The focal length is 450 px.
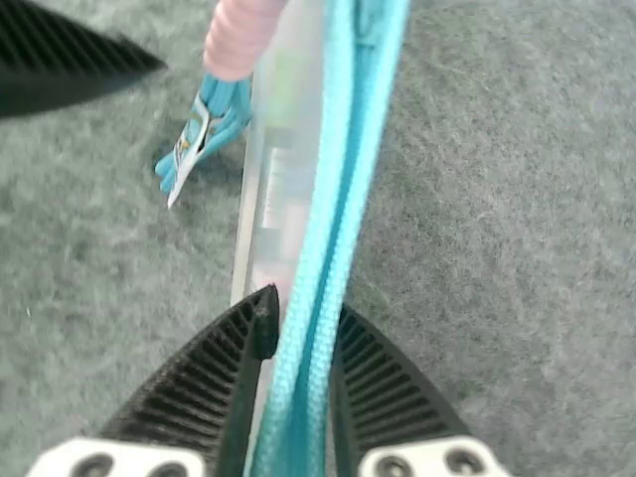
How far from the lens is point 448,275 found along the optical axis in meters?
0.22

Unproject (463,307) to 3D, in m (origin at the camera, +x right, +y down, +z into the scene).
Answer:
(0.066, 0.033, 0.216)

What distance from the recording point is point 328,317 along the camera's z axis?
115 millimetres

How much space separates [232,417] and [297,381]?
0.099ft

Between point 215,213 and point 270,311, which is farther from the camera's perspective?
point 215,213

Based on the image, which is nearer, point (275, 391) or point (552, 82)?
point (275, 391)

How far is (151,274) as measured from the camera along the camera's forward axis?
190mm

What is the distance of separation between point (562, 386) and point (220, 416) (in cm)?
19.5

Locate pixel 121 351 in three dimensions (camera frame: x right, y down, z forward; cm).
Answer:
(-8.5, 4.6, 18.5)

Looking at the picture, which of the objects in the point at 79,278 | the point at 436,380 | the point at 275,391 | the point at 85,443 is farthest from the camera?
the point at 436,380

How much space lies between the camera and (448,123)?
0.22 meters

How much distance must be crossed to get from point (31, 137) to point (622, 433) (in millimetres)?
308

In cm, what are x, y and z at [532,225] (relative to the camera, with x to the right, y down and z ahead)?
(10.3, -0.7, 22.7)

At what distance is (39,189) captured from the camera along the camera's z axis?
0.603 feet

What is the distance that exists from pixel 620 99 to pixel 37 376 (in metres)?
0.31

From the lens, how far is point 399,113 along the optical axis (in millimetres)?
219

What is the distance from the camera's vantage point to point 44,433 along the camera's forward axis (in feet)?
0.58

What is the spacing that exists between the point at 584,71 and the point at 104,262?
0.844 ft

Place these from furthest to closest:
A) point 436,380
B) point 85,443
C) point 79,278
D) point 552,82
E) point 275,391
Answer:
point 552,82 → point 436,380 → point 79,278 → point 275,391 → point 85,443

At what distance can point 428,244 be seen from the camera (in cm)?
21.6

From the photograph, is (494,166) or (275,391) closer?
(275,391)

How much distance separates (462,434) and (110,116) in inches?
7.18

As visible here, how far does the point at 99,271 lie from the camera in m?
0.19
